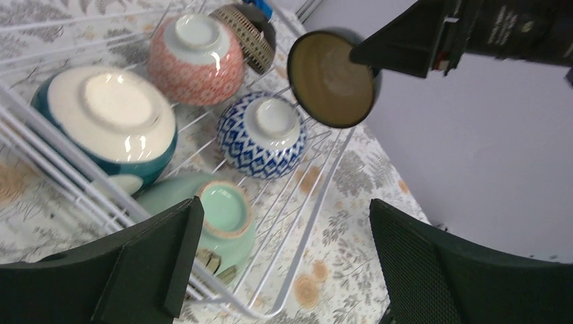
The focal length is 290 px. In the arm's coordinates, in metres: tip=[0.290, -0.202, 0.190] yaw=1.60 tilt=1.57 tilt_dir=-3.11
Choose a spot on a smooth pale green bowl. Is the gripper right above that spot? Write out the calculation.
Smooth pale green bowl: pixel (228, 234)
Going straight down, the gripper lands at: (156, 288)
Gap right in the image ≈ 0.019 m
Gap up in the image ≈ 0.024 m
Image right, in the arm's axes = (cos(yaw), sin(yaw)) = (cos(1.60), sin(1.60)) = (-0.029, 1.000)
Image up, in the arm's axes = (-sin(yaw), cos(yaw)) = (-1.000, -0.029)
Move = gap right · image right + gap up · image up = 0.019 · (-0.029, 1.000) + 0.024 · (-1.000, -0.029) = (-0.025, 0.018) m
Target = tip + move = (0.290, -0.202) + (-0.025, 0.018) = (0.265, -0.184) m
Length of the move = √((-0.025)² + 0.018²) = 0.031 m
Lined up (within 0.02 m)? 0.031 ≥ 0.02, so no
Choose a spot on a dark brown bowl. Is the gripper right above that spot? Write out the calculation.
Dark brown bowl: pixel (335, 84)
Going straight down, the gripper lands at: (156, 288)
Gap right in the image ≈ 0.099 m
Gap up in the image ≈ 0.225 m
Image right, in the arm's axes = (cos(yaw), sin(yaw)) = (cos(1.60), sin(1.60)) = (-0.029, 1.000)
Image up, in the arm's axes = (-sin(yaw), cos(yaw)) = (-1.000, -0.029)
Move = gap right · image right + gap up · image up = 0.099 · (-0.029, 1.000) + 0.225 · (-1.000, -0.029) = (-0.228, 0.092) m
Target = tip + move = (0.290, -0.202) + (-0.228, 0.092) = (0.062, -0.110) m
Length of the move = √((-0.228)² + 0.092²) = 0.246 m
Lined up (within 0.02 m)? 0.246 ≥ 0.02, so no
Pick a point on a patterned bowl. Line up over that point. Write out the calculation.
Patterned bowl: pixel (261, 128)
Going straight down, the gripper lands at: (156, 288)
Gap right in the image ≈ 0.037 m
Gap up in the image ≈ 0.156 m
Image right, in the arm's axes = (cos(yaw), sin(yaw)) = (cos(1.60), sin(1.60)) = (-0.029, 1.000)
Image up, in the arm's axes = (-sin(yaw), cos(yaw)) = (-1.000, -0.029)
Move = gap right · image right + gap up · image up = 0.037 · (-0.029, 1.000) + 0.156 · (-1.000, -0.029) = (-0.157, 0.032) m
Target = tip + move = (0.290, -0.202) + (-0.157, 0.032) = (0.133, -0.170) m
Length of the move = √((-0.157)² + 0.032²) = 0.160 m
Lined up already (within 0.02 m)? 0.160 ≥ 0.02, so no
